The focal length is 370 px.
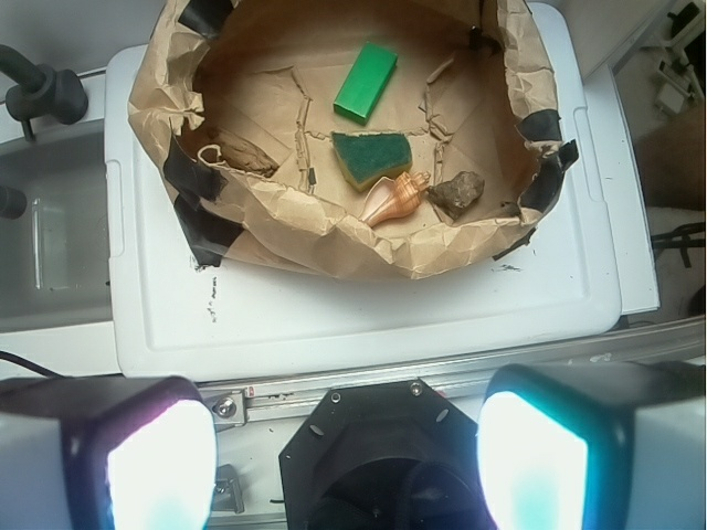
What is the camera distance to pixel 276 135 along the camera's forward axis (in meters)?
0.296

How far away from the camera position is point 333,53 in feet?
0.987

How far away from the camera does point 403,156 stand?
0.273 m

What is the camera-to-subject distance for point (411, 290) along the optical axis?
11.50 inches

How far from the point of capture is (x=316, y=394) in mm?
291

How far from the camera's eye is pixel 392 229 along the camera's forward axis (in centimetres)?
28.2

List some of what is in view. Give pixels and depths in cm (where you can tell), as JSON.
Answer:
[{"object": "brown paper enclosure", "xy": [319, 236]}, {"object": "white desk", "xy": [330, 319]}, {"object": "green block", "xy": [367, 82]}, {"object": "rock", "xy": [456, 191]}, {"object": "seashell", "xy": [396, 199]}, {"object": "dark green sponge", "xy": [373, 156], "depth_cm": 27.3}]

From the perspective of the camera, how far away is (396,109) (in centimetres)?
29.4

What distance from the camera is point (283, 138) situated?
0.296 m
